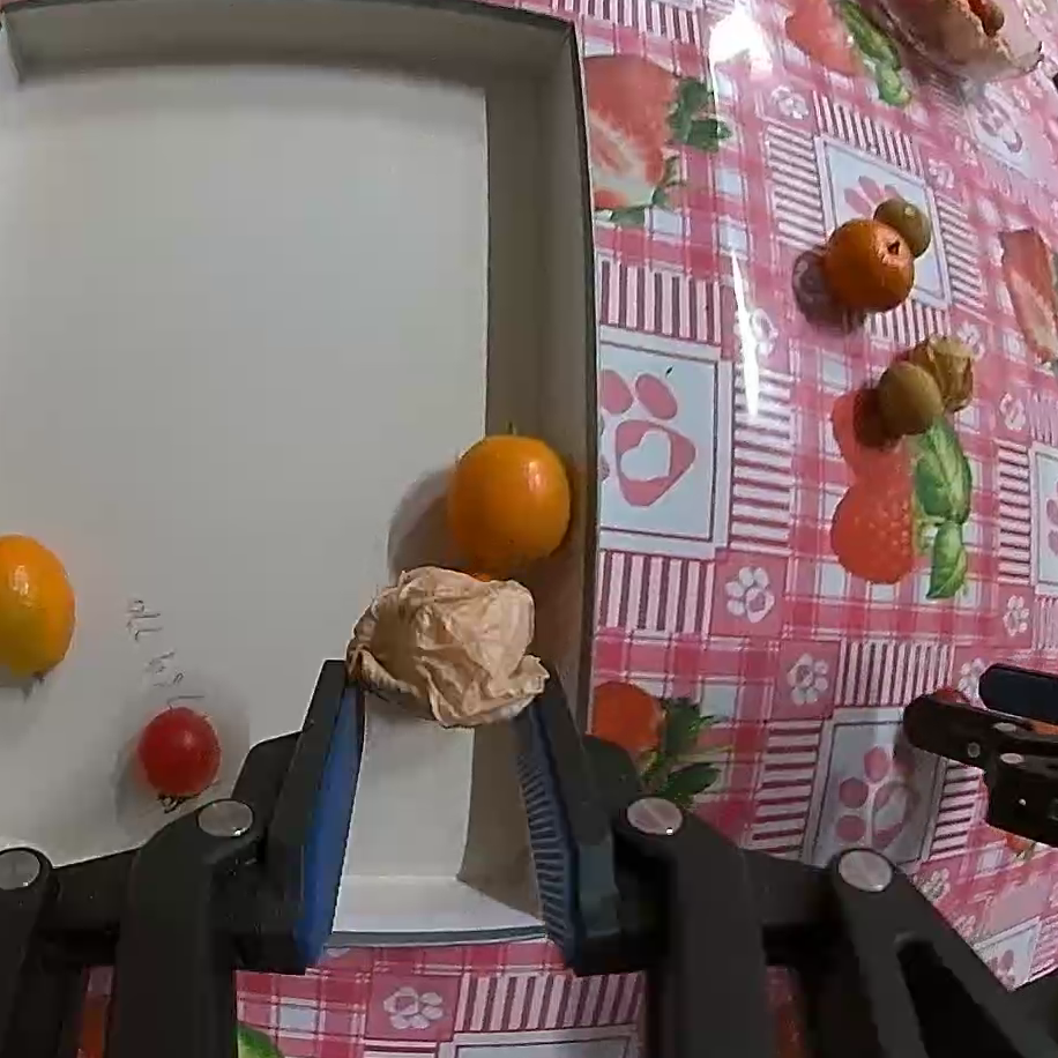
Of the papery husked fruit at (x=447, y=643) or the cherry tomato at (x=177, y=750), which one would someone be wrong to call the one on the right in this photo?
Answer:
the cherry tomato
Does moving the papery husked fruit at (x=447, y=643) leftward, as the camera sees it, eat into the gap between it and the cherry tomato at (x=177, y=750)?
Answer:
yes
